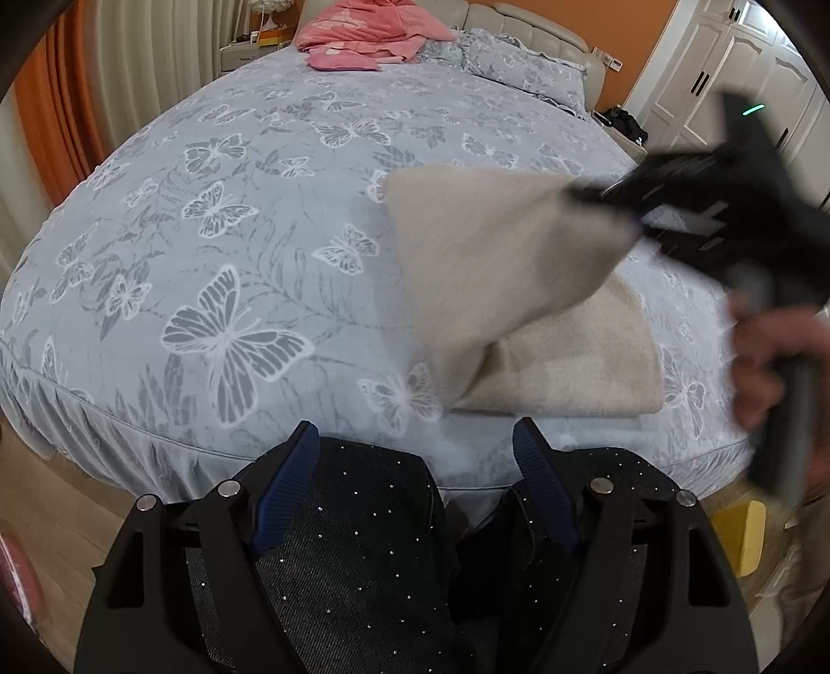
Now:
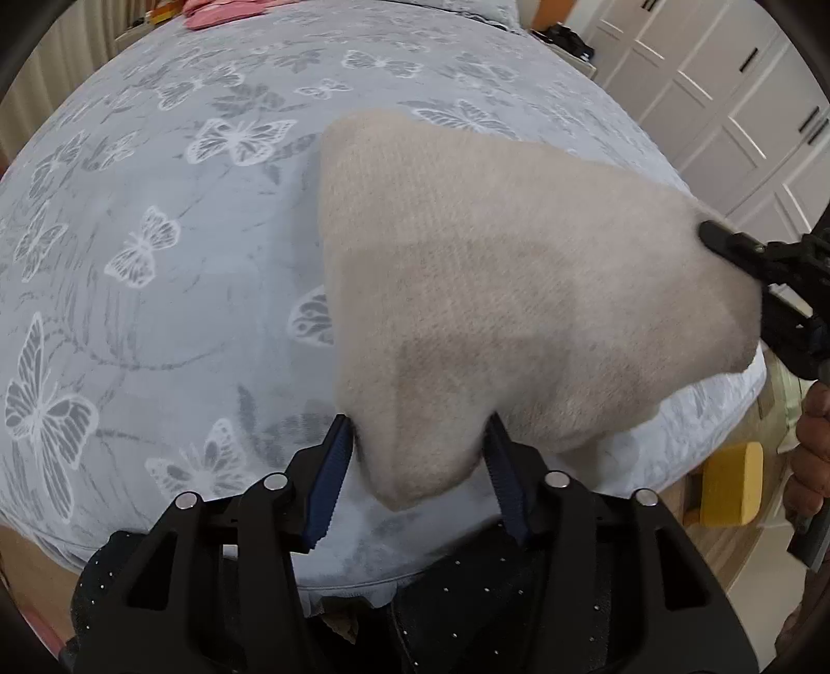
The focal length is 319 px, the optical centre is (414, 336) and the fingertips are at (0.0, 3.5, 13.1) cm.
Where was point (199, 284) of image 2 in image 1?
[400, 285]
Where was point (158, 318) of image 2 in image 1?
[371, 297]
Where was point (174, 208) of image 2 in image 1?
[369, 230]
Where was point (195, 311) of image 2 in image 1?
[400, 299]
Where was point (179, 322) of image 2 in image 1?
[389, 303]
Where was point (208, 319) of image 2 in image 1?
[409, 306]
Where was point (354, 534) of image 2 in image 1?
[492, 442]
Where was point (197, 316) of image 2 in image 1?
[402, 302]
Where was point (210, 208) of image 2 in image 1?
[400, 239]
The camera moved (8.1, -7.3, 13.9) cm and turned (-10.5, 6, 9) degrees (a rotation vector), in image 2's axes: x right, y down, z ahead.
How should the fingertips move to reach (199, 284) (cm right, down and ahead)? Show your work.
Same point in image 1: (400, 285)
Lens distortion: too large to triangulate
Estimated depth ≈ 16.6 cm
Right of the camera ≈ -13.5 cm
Down from the camera ≈ -3.3 cm
Offset = (right, down, depth) - fingertips = (-13.5, -3.3, 16.6) - (0.0, 3.5, 13.1) = (-13.5, -6.8, 3.5) cm
Between the fingers? no
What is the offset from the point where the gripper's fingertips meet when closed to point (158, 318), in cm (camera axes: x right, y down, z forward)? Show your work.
Same point in image 1: (371, 297)
Lens distortion: too large to triangulate
Estimated depth ≈ 15.1 cm
Right of the camera ≈ -15.9 cm
Down from the camera ≈ -1.1 cm
Offset = (right, down, depth) - fingertips = (-15.9, -1.1, 15.1) - (0.0, 3.5, 13.1) = (-15.9, -4.6, 2.0) cm
Between the fingers? no
